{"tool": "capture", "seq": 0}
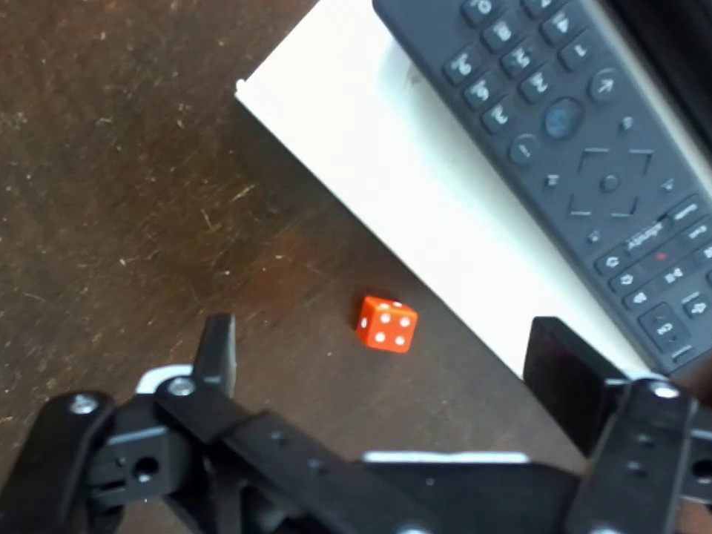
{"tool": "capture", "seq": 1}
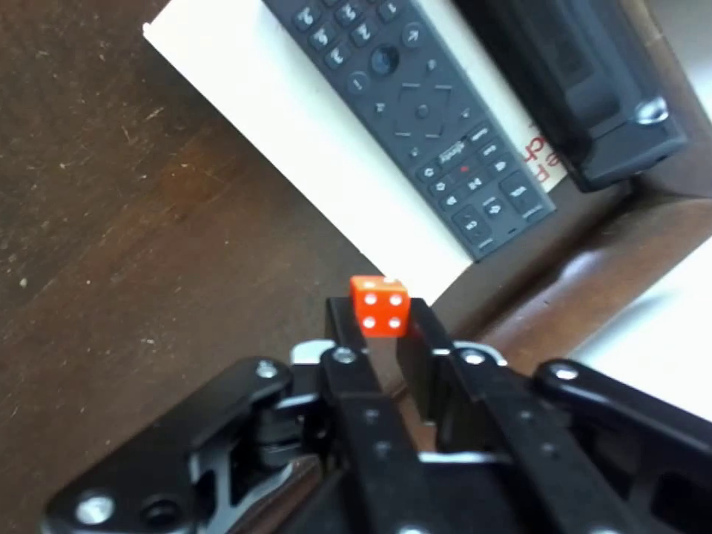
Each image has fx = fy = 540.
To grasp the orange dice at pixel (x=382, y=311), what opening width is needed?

roughly 16 millimeters

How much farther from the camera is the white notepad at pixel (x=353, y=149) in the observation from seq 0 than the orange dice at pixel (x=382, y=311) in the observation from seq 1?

27 millimeters

